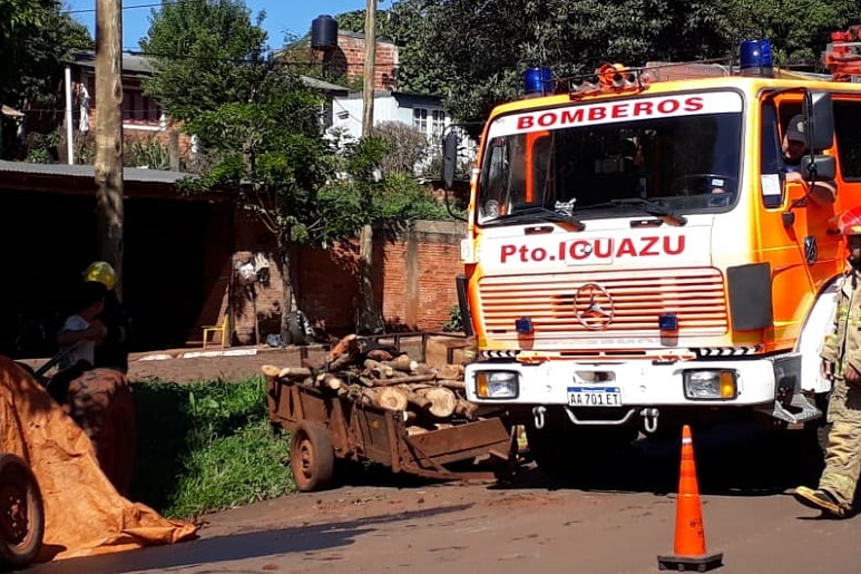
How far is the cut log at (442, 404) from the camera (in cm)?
1143.4
